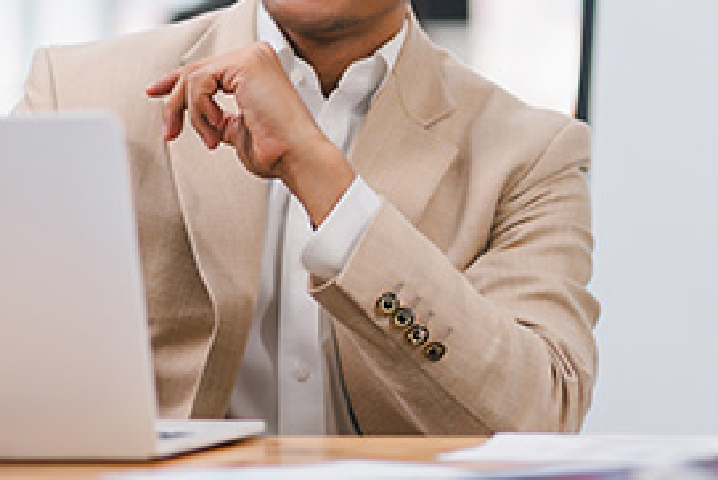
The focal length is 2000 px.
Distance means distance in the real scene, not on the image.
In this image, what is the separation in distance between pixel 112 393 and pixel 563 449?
1.05 feet

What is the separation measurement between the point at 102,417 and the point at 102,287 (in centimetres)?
11

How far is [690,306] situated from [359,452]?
134cm

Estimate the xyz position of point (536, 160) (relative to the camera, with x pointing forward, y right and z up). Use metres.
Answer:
(2.08, 0.19, 0.08)

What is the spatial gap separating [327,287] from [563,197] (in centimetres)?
48

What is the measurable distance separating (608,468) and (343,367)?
2.11 ft

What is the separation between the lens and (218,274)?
1948mm

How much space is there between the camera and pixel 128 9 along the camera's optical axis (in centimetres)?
423

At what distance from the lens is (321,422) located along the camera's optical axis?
1983 millimetres

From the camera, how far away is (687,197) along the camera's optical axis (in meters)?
2.73

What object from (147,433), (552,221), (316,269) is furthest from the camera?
(552,221)

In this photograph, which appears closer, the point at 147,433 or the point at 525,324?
the point at 147,433

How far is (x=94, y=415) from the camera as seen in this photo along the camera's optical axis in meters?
1.42

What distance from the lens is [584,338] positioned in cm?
198

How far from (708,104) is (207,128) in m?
1.15

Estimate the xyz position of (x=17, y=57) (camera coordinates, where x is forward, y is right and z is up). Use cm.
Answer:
(429, -72, 39)

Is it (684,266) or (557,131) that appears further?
(684,266)

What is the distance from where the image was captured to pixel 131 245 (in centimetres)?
135

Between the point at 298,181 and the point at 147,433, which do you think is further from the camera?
the point at 298,181

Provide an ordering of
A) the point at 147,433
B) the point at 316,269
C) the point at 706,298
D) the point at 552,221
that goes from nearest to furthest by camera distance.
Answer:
the point at 147,433
the point at 316,269
the point at 552,221
the point at 706,298

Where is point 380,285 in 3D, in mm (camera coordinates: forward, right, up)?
(1673, 18, -37)

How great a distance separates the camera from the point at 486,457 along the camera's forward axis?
1.41 m

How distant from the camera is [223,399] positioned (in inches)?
76.8
